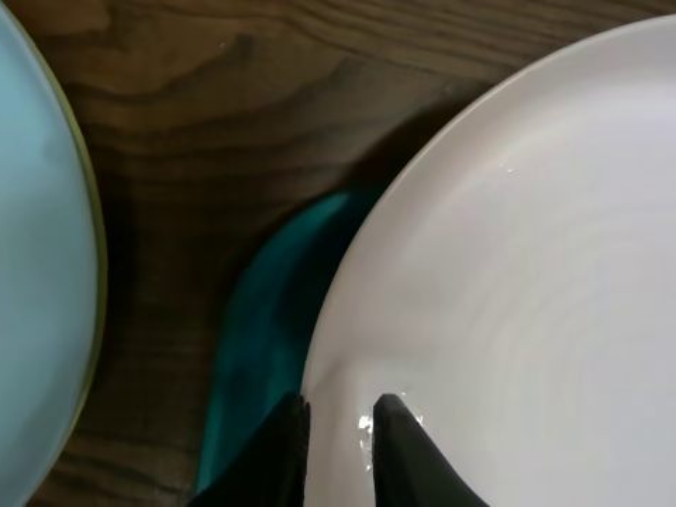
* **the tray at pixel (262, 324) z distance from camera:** 12.7 cm
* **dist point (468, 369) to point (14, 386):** 11.8 cm
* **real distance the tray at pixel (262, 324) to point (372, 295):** 3.4 cm
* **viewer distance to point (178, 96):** 12.7 cm
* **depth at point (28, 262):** 11.8 cm
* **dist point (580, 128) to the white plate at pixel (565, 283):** 4.0 cm
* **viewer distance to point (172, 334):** 13.0 cm
